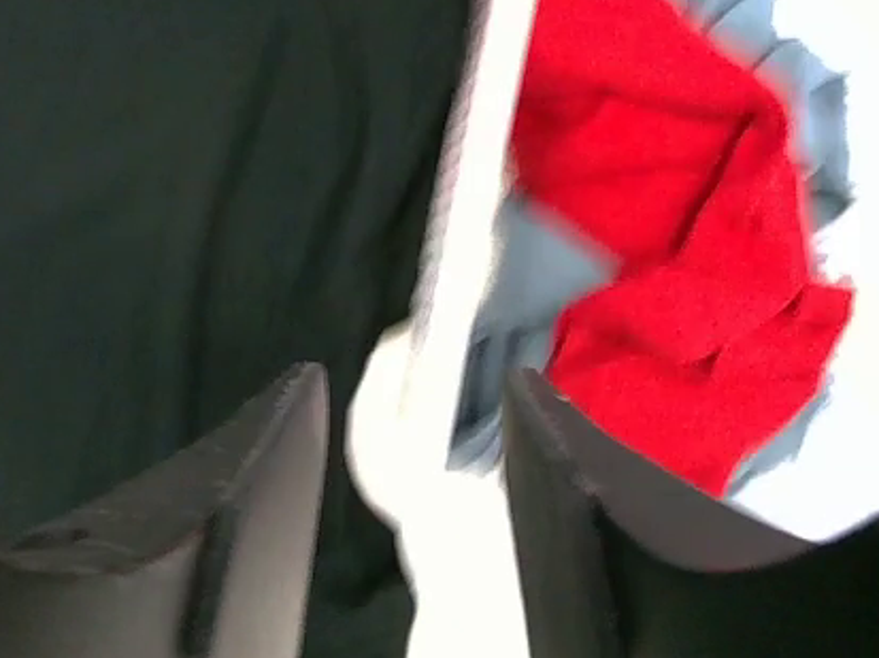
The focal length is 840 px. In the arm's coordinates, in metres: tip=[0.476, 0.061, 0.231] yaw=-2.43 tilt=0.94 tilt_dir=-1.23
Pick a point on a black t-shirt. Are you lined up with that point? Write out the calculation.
Black t-shirt: pixel (77, 118)
Spot straight below the gripper: (175, 313)
Offset right in the image ≈ -0.038 m
Offset up in the image ≈ 0.079 m
Image right, in the arm's axes = (cos(yaw), sin(yaw)) = (cos(-2.43), sin(-2.43)) = (-0.757, -0.653)
Image up, in the arm's axes = (-sin(yaw), cos(yaw)) = (0.653, -0.757)
Move = offset right × image right + offset up × image up = -0.038 × (-0.757, -0.653) + 0.079 × (0.653, -0.757) = (0.080, -0.035) m
Goal = tip + move = (0.476, 0.061) + (0.080, -0.035) = (0.556, 0.026) m
Length of the move = √(0.080² + (-0.035)²) = 0.087 m
Lined up (within 0.02 m)? 0.087 ≥ 0.02, so no
